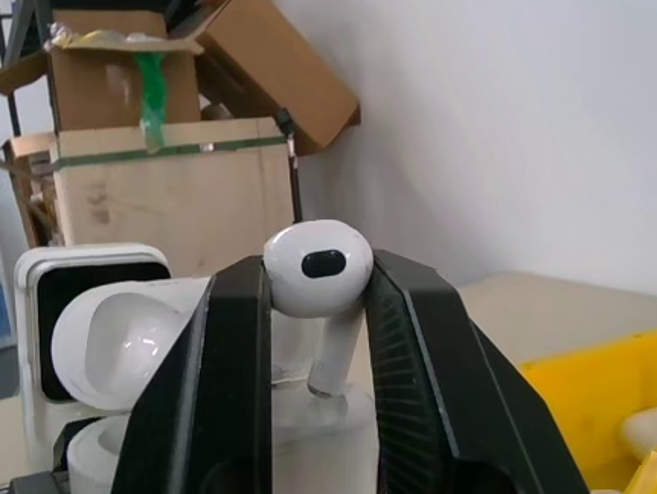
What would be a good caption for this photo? A black gripper holds a white earbud in front of stacked cardboard boxes.
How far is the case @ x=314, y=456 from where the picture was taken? around 10.4 centimeters
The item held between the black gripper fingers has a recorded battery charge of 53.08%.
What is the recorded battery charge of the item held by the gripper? 53.08%
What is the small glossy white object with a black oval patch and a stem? A wireless earbud
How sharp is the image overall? It is somewhat soft and grainy, with little fine detail in the background.
